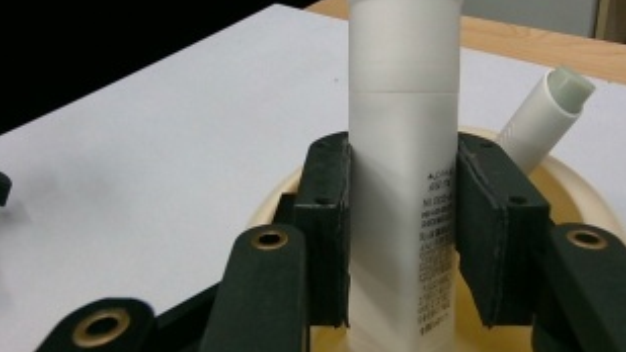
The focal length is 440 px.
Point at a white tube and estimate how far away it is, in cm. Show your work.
Pixel: (545, 116)
Edge pixels: (525, 100), (564, 133)
Size in pixels = √((564 - 525)² + (133 - 100)²) = 51 px
Physical size ≈ 1.2 cm
Distance from the camera = focal length × physical size / size in pixels = 440 × 1.2 / 51 = 10.4 cm
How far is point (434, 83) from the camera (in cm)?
8.7
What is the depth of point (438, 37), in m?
0.087
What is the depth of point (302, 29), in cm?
48.4
